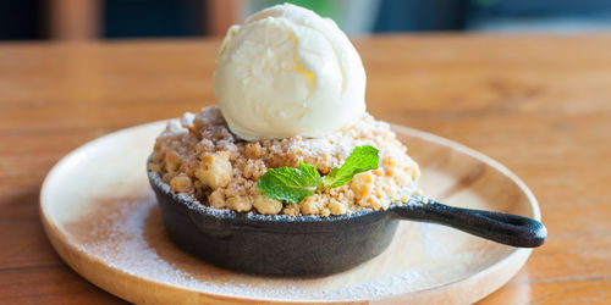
Input: Find the real distance, not the image one, between the skillet handle at (477, 222) and the apple crumble at (243, 162).
(A) 0.16 m
(B) 0.10 m
Output: B
Input: Quick one: depth of the mint leaf at (290, 182)?
(A) 0.87 m
(B) 0.45 m
Output: B
Input: Would the apple crumble at (243, 162) be more than 0.8 m from the camera in this shot?
(A) No
(B) Yes
Output: A
Input: is the mint sprig at (310, 177) closer than 0.22 m to the camera
(A) Yes
(B) No
Output: B
